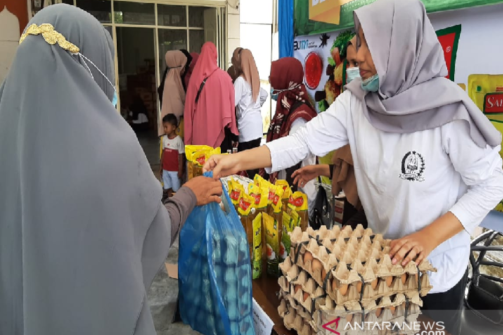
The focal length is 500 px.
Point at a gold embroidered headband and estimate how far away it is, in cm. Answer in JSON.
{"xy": [49, 37], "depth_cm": 105.5}
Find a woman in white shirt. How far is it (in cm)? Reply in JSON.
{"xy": [404, 149], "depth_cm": 135.5}
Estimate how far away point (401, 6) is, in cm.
134.5
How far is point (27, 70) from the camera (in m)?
1.032
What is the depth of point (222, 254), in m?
1.267
